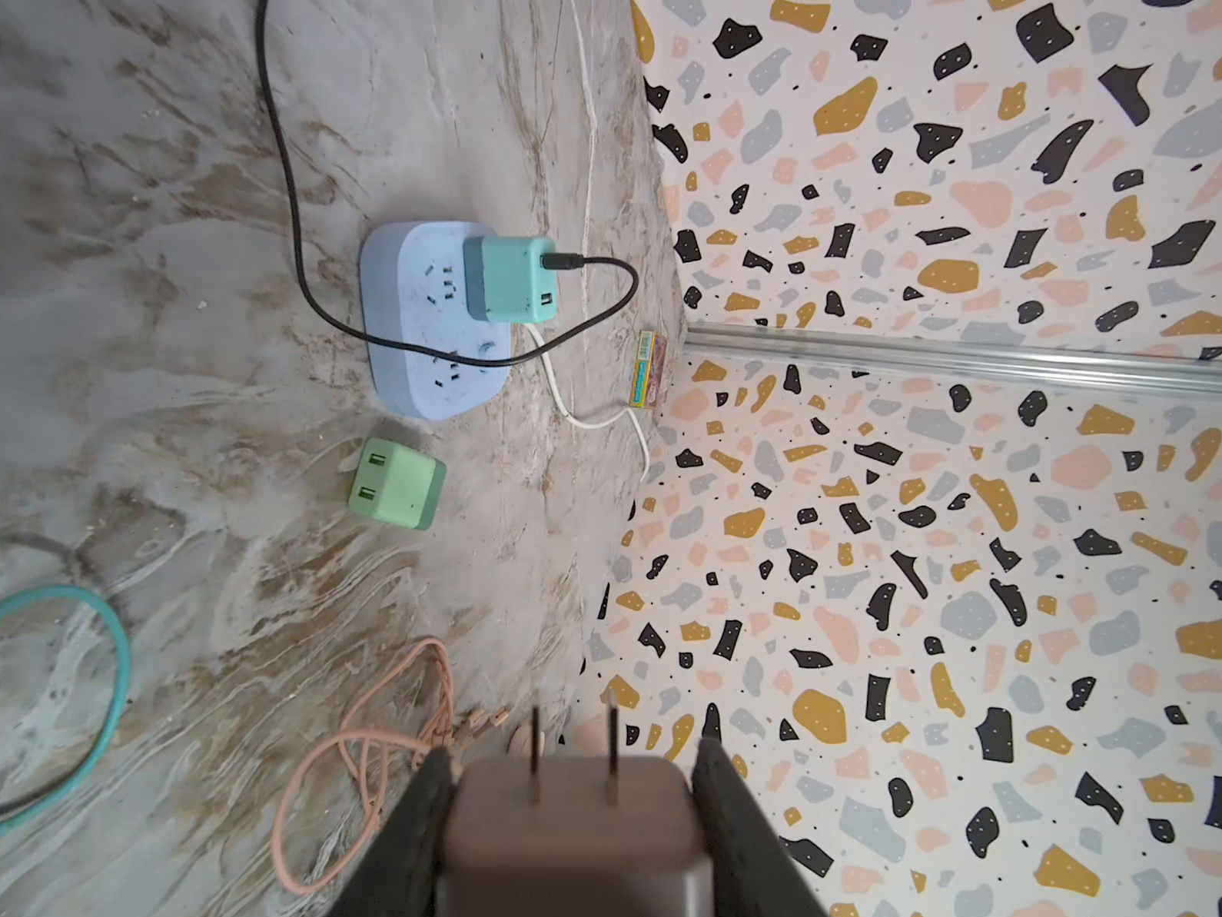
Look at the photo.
**Question:** Hey, can you tell me if the green adapter at x=399, y=478 is narrower than 7.9 cm? Reply YES or NO.
**Answer:** YES

**Question:** Is the teal adapter at x=512, y=283 narrow enough for gripper fingers that max out at 7 cm? Reply YES or NO.
**Answer:** YES

**Question:** For the green adapter at x=399, y=478 to end up horizontally centred in the image, which way sideways does it need to move?
**Answer:** right

**Question:** Which 3D move takes the green adapter at x=399, y=478 to the teal adapter at x=512, y=283, stated as camera left/right, up/down and forward/back distances? Roughly is fine.
**Answer:** right by 6 cm, up by 10 cm and back by 1 cm

